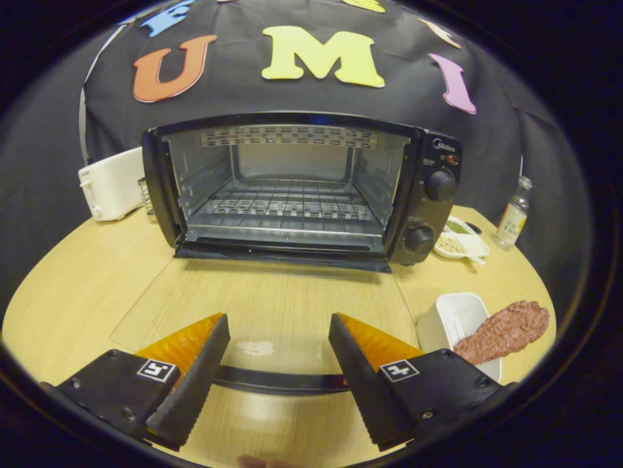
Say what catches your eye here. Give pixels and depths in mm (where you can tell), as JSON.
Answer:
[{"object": "white toaster", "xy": [110, 186], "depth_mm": 278}, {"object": "table", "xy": [74, 286]}, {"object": "black toaster oven", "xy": [302, 186], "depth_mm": 407}, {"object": "clear bottle", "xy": [512, 218]}, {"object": "white dish", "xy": [454, 318]}]

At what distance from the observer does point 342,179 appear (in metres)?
0.423

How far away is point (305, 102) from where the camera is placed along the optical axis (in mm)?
466

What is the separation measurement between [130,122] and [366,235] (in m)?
0.809

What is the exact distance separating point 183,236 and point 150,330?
0.466 ft

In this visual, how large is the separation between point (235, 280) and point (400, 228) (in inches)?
8.06

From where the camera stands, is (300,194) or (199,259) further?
(300,194)

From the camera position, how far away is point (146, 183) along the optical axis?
18.1 cm

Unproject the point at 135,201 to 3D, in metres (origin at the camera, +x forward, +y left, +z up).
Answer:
(0.367, 0.419, 0.096)

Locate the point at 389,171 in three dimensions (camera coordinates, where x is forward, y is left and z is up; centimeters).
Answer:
(22.8, -9.6, 8.4)

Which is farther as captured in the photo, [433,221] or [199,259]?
[199,259]

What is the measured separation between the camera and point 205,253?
23.4 centimetres

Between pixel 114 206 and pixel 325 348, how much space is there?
511 mm

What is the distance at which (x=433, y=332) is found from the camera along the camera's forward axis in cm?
14.7

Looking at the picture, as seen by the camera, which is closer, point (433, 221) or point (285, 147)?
point (433, 221)

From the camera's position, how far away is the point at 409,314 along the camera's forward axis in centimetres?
19.9

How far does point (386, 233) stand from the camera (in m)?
0.241

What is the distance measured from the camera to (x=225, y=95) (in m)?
0.426
